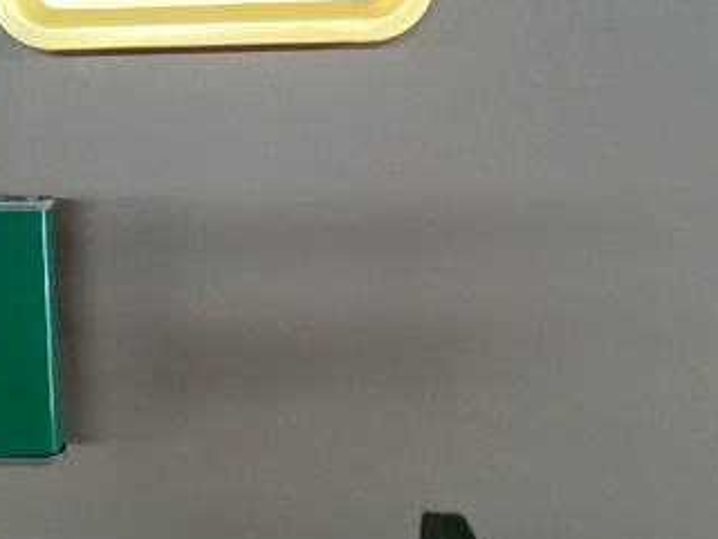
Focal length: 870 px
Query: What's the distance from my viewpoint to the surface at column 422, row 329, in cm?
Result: 58.5 centimeters
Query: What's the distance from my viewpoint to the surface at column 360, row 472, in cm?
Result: 60.5 centimeters
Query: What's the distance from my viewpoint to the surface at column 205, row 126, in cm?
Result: 53.6 centimeters
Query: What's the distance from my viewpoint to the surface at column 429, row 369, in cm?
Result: 59.3 centimeters
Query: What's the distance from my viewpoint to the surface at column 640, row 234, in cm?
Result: 58.9 centimeters
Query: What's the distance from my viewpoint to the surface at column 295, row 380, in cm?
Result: 58.3 centimeters
